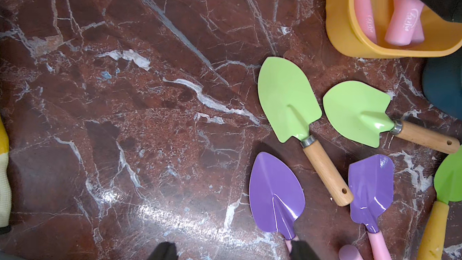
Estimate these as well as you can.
### Reading the picture downward from its upper edge, which comes last, the light green shovel @ (x=286, y=96) or the yellow handle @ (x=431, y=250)?
1. the yellow handle
2. the light green shovel
1.

### Were the yellow handle swapped with the purple shovel @ (x=277, y=200), would the yellow handle move toward the right side of the frame?
1. no
2. yes
1.

### If a robot asked for the leftmost of the light green shovel @ (x=286, y=96) and the yellow handle picked the light green shovel @ (x=286, y=96), did it make a mistake?
1. no
2. yes
1.

### Counting pixel rows from the top of the image, which of the purple shovel @ (x=277, y=200) or the yellow handle has the lower row index?
1. the yellow handle
2. the purple shovel
2.

